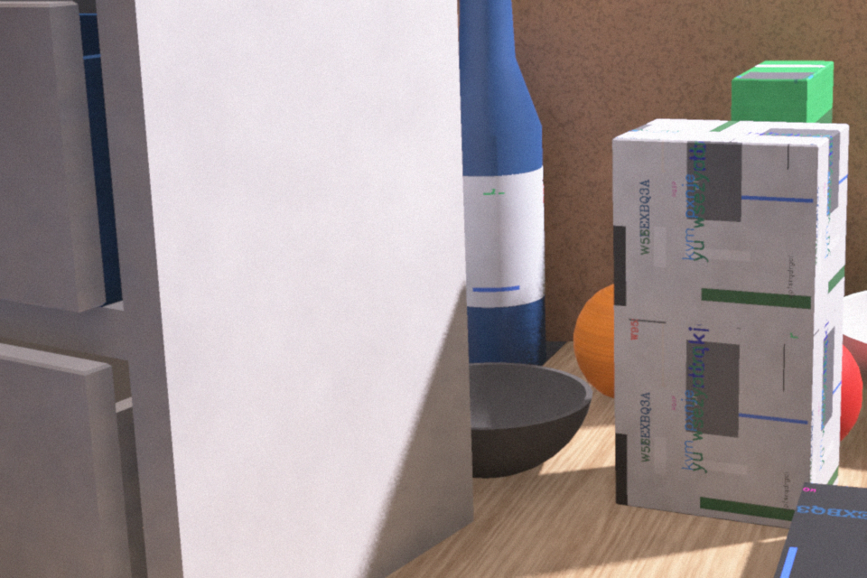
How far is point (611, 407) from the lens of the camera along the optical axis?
0.802m

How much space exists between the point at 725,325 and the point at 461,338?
11.0 cm

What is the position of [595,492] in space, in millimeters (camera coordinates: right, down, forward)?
(74, 93, 687)

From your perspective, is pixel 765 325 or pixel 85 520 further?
pixel 765 325

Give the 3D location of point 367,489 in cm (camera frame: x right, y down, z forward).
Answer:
(-2.6, 7.9, 59.0)

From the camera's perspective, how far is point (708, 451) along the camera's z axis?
0.647m

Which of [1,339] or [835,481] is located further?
[1,339]

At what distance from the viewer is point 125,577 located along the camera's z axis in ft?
1.707

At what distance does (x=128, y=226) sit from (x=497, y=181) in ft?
1.245

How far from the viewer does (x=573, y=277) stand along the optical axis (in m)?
0.915

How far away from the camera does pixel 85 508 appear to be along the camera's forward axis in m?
0.510

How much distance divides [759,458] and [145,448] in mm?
270

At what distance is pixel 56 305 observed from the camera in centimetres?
49.5

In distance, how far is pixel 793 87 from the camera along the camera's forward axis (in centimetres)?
75.2

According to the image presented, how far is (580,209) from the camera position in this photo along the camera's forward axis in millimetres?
904

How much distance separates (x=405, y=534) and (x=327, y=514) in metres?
0.056

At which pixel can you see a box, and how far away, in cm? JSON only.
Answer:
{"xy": [728, 314], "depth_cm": 62.8}
